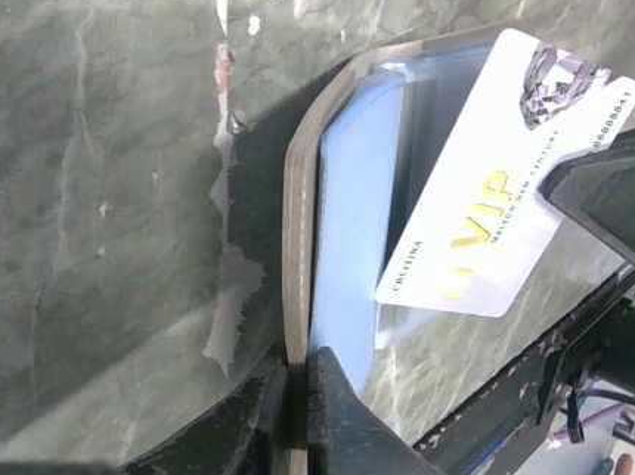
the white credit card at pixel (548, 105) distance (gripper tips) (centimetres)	10.0
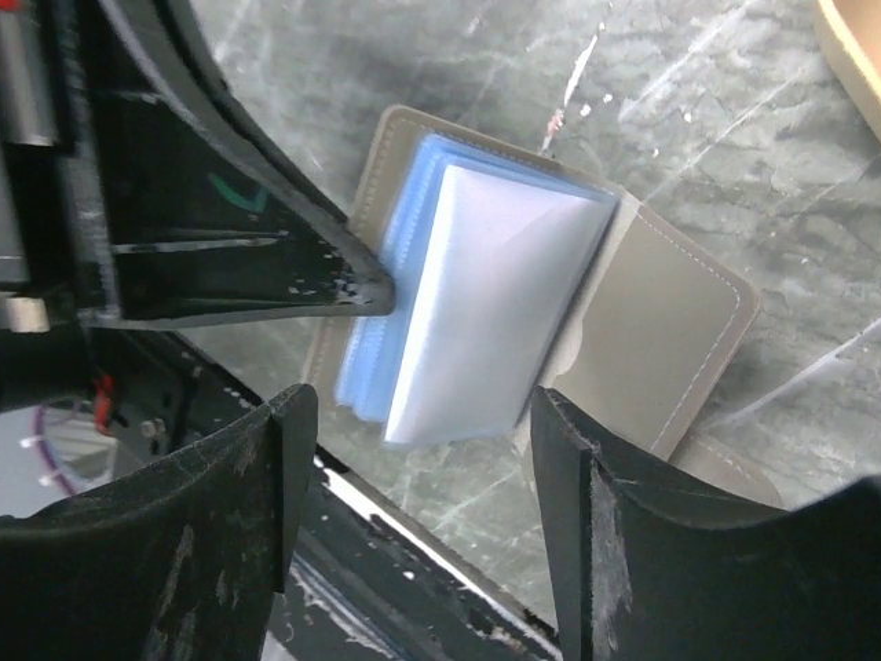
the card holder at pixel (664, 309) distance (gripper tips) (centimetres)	11.0
